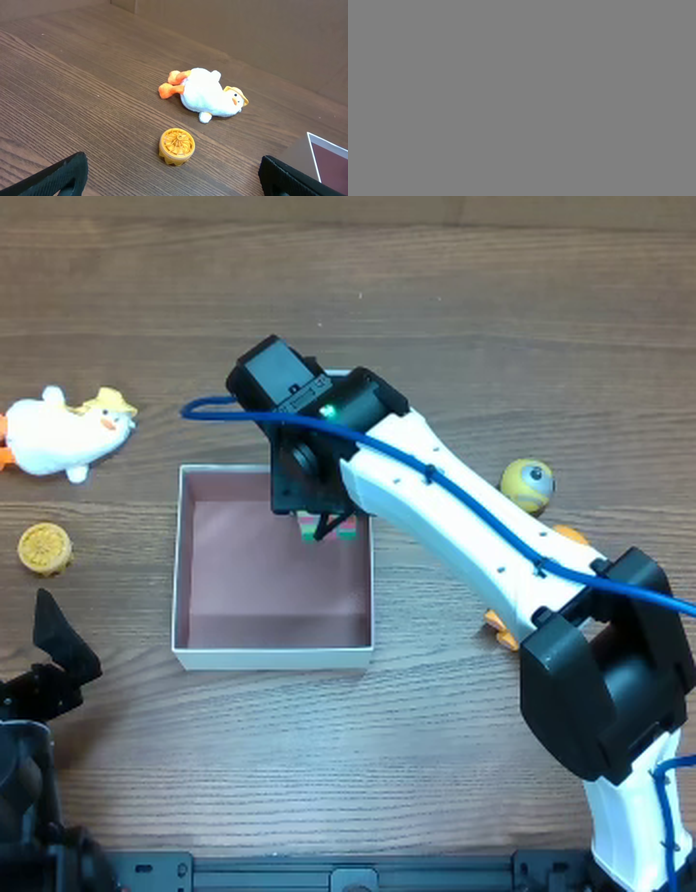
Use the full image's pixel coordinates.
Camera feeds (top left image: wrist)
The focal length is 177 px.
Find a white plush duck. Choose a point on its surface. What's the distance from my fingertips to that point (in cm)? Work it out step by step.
Where the fingertips would meet: pixel (172, 161), depth: about 9.5 cm
White plush duck: pixel (209, 98), depth: about 30.8 cm
Forward = object depth - fingertip depth = 30.8 - 9.5 = 21.3 cm
Right of the fingertips: about 6.2 cm
Down from the fingertips: about -3.4 cm
Total distance = sqrt(forward^2 + right^2 + down^2) = sqrt(21.3^2 + 6.2^2 + (-3.4)^2) = 22.4 cm
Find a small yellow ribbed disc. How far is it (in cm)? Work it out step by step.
Pixel: (176, 147)
Edges: (176, 128), (176, 165)
Size in the image = 165 - 128 = 37 px
True size: about 5.4 cm
Depth = focal length * true size / size in the image = 177 * 5.4 / 37 = 25.8 cm
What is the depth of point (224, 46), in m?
0.579
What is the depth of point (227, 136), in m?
0.320
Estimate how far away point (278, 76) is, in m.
0.559
